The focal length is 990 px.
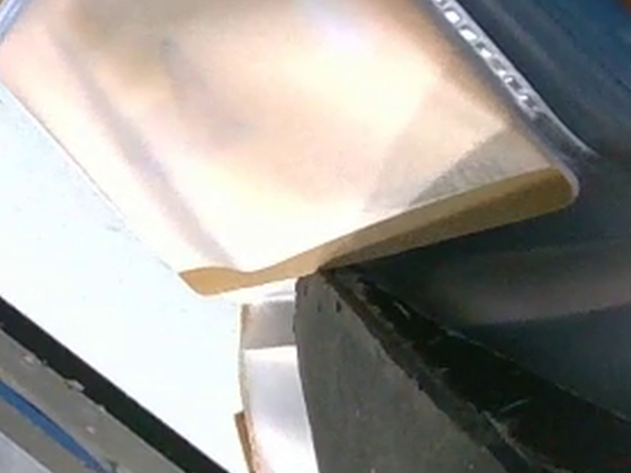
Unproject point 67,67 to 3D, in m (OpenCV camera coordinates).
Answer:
(-0.034, -0.023, 0.130)

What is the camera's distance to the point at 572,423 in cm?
8.8

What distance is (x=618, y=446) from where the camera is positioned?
3.18 inches

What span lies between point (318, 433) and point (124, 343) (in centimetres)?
13.6

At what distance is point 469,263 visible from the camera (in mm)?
118

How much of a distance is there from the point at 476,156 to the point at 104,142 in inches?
2.31

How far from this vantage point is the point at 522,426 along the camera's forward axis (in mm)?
87

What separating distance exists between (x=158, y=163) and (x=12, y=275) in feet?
0.48

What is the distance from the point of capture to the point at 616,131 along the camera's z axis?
0.313ft

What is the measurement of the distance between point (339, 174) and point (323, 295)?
0.02 m

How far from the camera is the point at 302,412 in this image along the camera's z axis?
0.15m

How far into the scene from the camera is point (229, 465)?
0.948 ft

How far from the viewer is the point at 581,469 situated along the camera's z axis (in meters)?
0.07

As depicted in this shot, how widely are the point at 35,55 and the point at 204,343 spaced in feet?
0.36

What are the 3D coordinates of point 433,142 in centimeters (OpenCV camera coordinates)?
(1.1, -1.0, 10.4)

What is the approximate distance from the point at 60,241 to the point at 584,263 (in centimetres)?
14.7

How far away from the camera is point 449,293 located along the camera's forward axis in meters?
0.12

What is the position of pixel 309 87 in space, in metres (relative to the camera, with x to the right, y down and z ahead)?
(-0.001, -0.016, 0.109)
